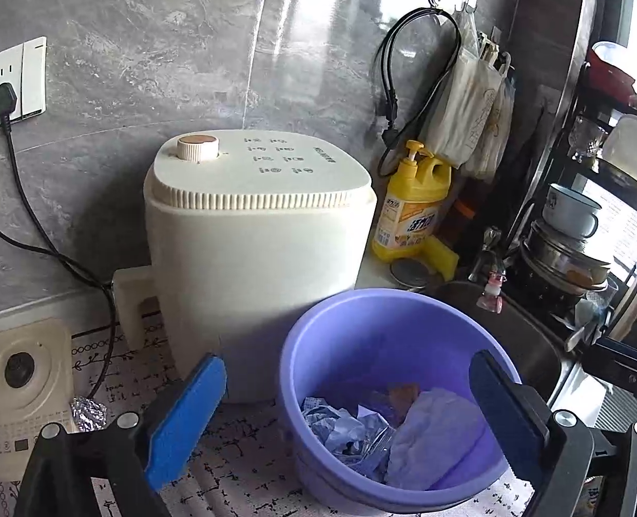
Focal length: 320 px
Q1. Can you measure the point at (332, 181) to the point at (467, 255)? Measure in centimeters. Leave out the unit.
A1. 52.8

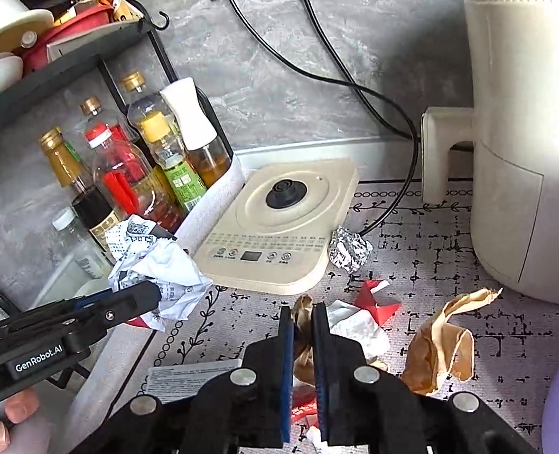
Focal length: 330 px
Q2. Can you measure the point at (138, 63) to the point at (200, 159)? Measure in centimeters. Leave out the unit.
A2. 21.4

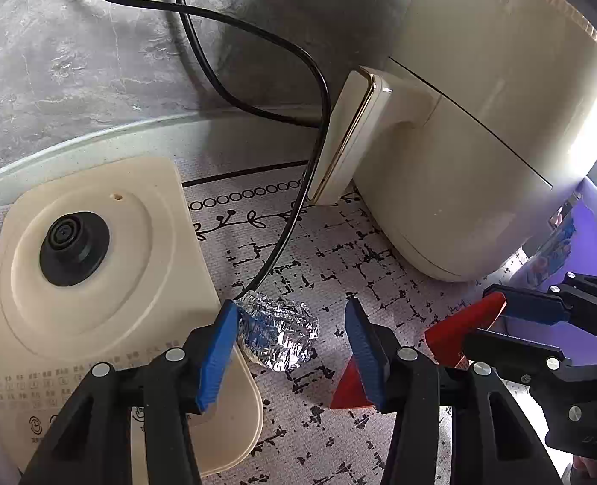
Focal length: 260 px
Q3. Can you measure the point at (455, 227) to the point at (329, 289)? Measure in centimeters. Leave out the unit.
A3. 10.4

